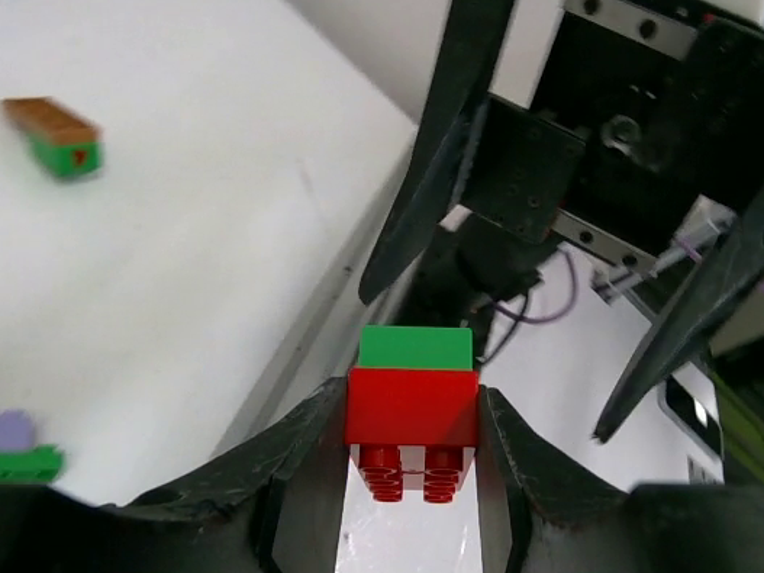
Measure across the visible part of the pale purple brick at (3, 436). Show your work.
Actual span ≈ 2.0 cm
Opposite edges: (3, 412), (3, 451)
Apparent span = 451 - 412 = 39 px
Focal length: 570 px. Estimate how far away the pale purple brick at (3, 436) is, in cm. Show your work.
Distance = focal length × actual span / apparent span = 570 × 2.0 / 39 = 29.2 cm
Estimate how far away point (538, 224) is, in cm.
23.6
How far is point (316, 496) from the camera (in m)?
0.103
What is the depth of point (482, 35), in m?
0.186
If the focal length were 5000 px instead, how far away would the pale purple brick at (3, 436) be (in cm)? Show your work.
Distance = focal length × actual span / apparent span = 5000 × 2.0 / 39 = 256.4 cm
